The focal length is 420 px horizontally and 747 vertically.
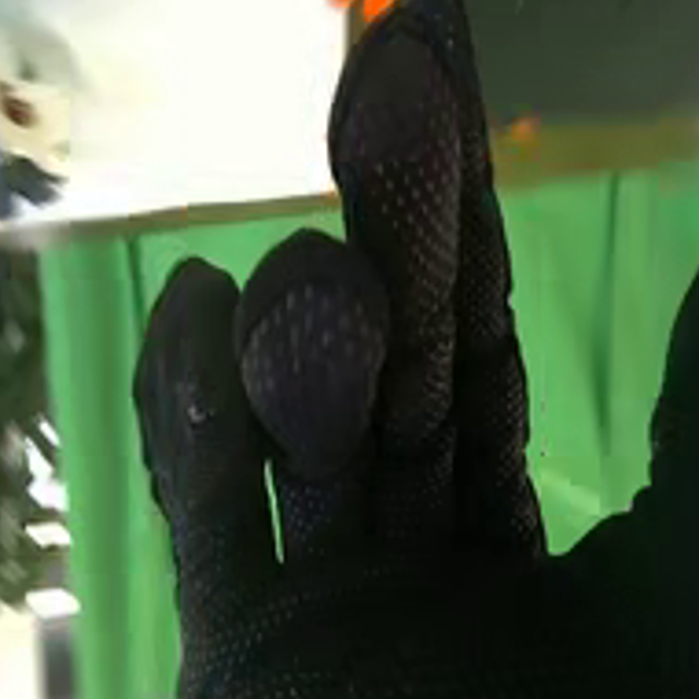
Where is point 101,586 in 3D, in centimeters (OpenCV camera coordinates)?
(-73.0, 39.3, 125.7)

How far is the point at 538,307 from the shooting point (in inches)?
46.76

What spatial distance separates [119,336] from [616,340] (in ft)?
4.807

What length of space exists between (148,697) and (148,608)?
5.88 inches

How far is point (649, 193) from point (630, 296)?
0.195 m

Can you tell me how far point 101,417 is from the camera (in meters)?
1.244

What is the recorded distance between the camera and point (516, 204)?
1.184m

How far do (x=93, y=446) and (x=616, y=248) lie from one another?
1581 millimetres

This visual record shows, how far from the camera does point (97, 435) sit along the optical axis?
1244mm

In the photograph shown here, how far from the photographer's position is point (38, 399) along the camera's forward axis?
8.267 feet

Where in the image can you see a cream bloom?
(23, 108)

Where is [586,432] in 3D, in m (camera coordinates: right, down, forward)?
(0.702, 0.138, 1.196)

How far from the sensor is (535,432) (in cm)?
117.9

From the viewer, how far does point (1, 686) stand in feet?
9.949

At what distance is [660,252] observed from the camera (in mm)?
1216
